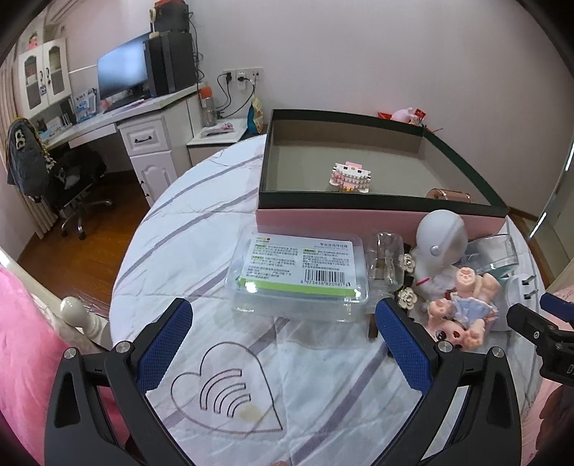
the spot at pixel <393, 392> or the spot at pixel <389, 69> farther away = The spot at pixel <389, 69>
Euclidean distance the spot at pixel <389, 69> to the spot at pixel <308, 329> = 147.0 cm
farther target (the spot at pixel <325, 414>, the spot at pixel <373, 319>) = The spot at pixel <373, 319>
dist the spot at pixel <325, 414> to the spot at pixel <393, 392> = 4.6 cm
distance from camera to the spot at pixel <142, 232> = 19.9 cm
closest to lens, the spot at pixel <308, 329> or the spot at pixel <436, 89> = The spot at pixel <308, 329>
